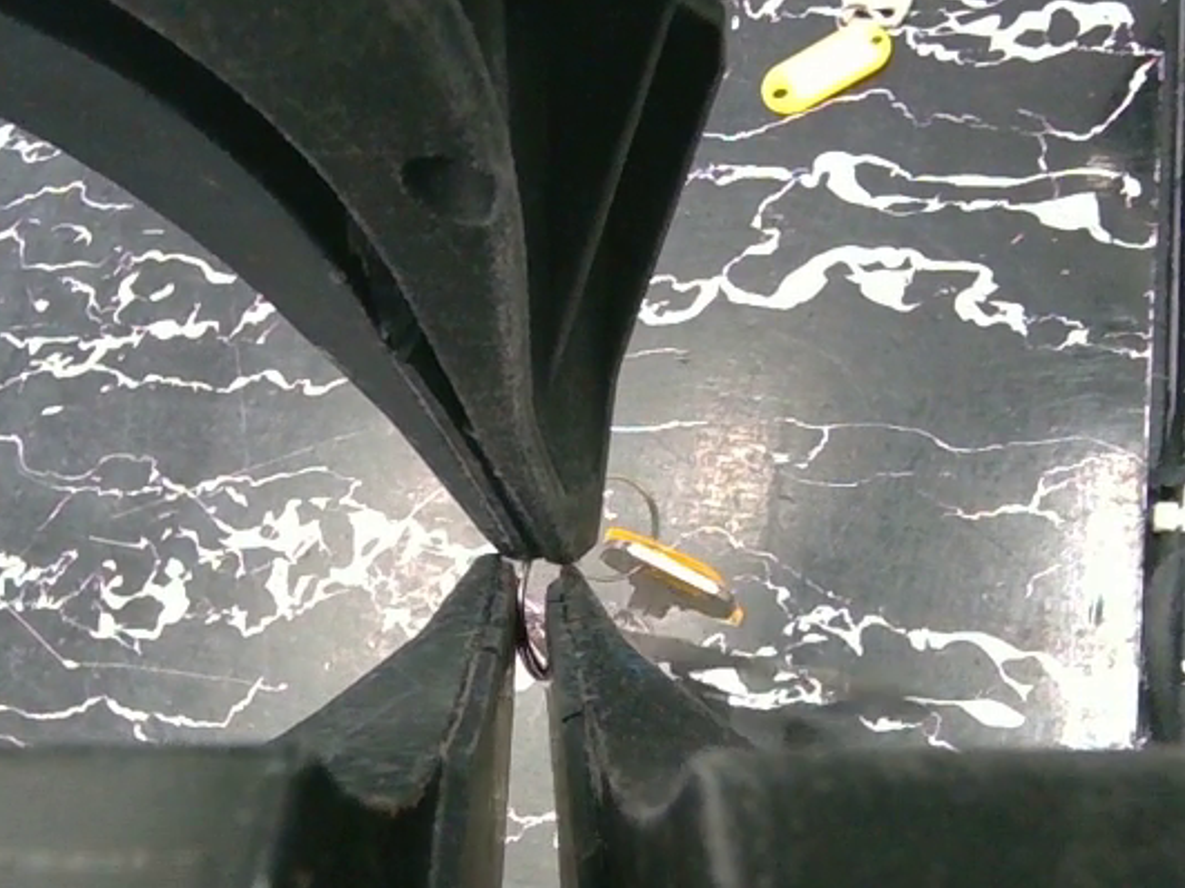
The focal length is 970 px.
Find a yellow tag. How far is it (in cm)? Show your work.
Pixel: (846, 59)
Opposite edges: (766, 101), (887, 34)
Apparent span = sqrt((887 - 766)**2 + (101 - 34)**2) = 138 px
True span ~ 5.0 cm
Distance = focal length * true span / apparent span = 970 * 5.0 / 138 = 35.1 cm
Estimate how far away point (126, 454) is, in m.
0.393
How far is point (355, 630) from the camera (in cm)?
33.3
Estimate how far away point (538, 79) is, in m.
0.109
